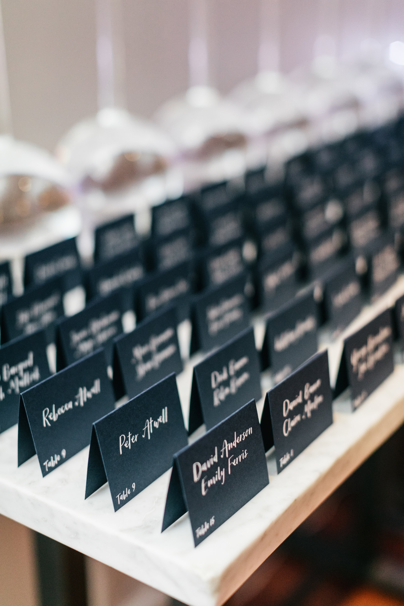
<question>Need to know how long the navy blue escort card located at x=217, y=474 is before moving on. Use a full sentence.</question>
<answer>Measured along its longest side, the navy blue escort card located at x=217, y=474 is about 3.9 inches.</answer>
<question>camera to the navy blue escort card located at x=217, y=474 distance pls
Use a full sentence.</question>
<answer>The estimated depth of the navy blue escort card located at x=217, y=474 from the camera is 24.5 inches.</answer>
